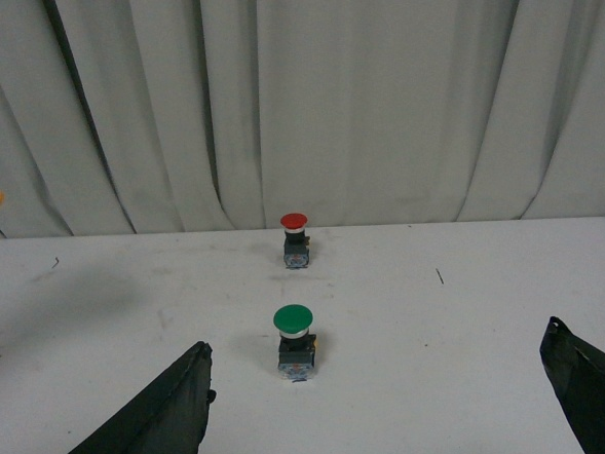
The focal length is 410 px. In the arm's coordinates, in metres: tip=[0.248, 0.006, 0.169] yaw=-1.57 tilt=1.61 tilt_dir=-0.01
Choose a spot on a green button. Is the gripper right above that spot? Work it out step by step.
Green button: at (293, 318)
Spot straight below the gripper: below the picture
Offset right in the picture ≈ -0.047 m
Offset up in the picture ≈ 0.240 m
Picture right, in the arm's axes = (cos(yaw), sin(yaw)) = (cos(-1.57), sin(-1.57)) = (0.001, -1.000)
Picture up, in the arm's axes = (-sin(yaw), cos(yaw)) = (1.000, 0.001)
Move = offset right × picture right + offset up × picture up = -0.047 × (0.001, -1.000) + 0.240 × (1.000, 0.001) = (0.240, 0.047) m
New position = tip + move = (0.248, 0.006) + (0.240, 0.047) = (0.488, 0.053) m
Length of the move = √(0.240² + 0.047²) = 0.245 m
Lined up (within 0.02 m)? 0.245 ≥ 0.02, so no
